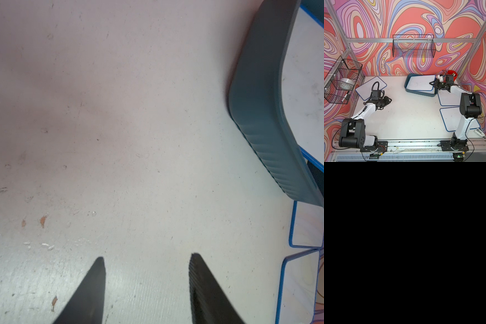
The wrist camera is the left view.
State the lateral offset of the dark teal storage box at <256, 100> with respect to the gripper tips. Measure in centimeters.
13.9 centimeters right, more or less.
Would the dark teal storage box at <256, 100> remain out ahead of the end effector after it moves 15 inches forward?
no
